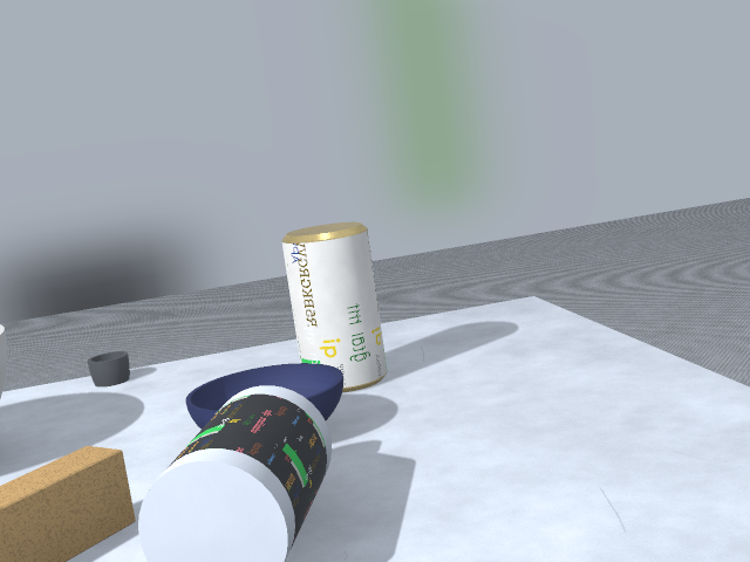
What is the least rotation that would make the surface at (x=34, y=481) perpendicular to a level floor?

90°

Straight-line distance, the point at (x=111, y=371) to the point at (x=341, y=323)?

24.5cm

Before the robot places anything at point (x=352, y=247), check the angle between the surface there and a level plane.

90°

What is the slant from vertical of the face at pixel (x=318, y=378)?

18°

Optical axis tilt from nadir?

80°

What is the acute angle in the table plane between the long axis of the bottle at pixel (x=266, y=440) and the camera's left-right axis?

82°

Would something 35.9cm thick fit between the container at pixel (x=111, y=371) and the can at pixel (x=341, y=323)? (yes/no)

no

